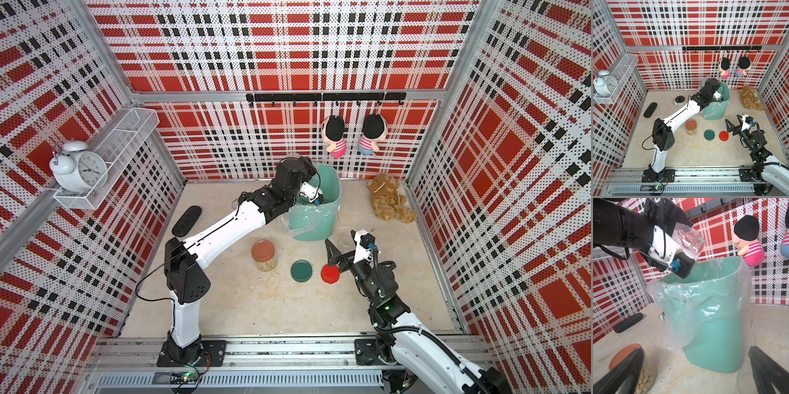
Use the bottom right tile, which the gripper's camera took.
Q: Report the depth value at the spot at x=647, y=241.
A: Roughly 7.7 inches.
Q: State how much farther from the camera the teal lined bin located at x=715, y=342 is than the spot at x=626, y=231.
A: Roughly 3.1 inches.
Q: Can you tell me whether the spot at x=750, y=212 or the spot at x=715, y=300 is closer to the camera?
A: The spot at x=715, y=300.
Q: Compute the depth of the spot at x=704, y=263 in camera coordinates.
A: Roughly 15.4 inches.
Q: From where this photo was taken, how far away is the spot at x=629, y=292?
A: Roughly 33.0 inches.
